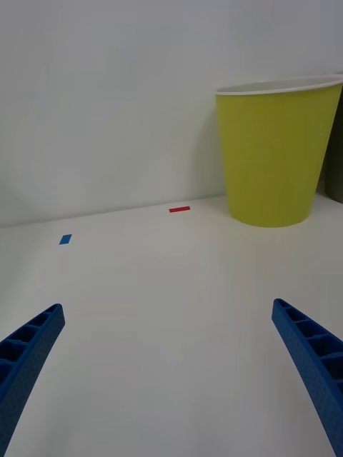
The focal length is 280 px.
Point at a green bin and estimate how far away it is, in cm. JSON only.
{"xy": [275, 154], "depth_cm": 43.7}
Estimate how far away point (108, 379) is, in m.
0.29
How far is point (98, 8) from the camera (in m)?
0.47
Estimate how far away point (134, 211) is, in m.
0.65
